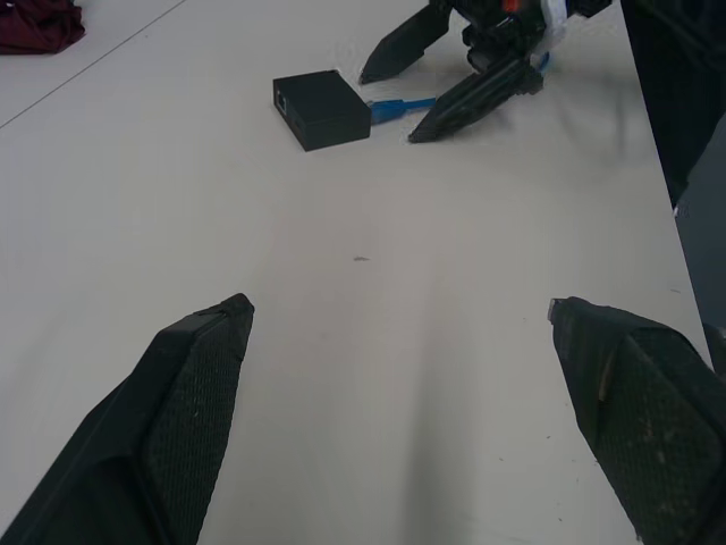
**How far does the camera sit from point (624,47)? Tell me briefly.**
The scene depth at point (624,47) is 0.382 meters.

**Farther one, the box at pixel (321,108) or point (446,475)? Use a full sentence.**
In terms of distance to the camera, between the box at pixel (321,108) and point (446,475) the larger belongs to the box at pixel (321,108).

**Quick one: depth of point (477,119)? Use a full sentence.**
From the look of it, point (477,119) is 0.274 meters from the camera.

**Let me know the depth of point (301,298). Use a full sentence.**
The estimated depth of point (301,298) from the camera is 0.196 meters.

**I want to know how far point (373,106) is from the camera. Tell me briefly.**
From the lens, point (373,106) is about 0.281 meters away.

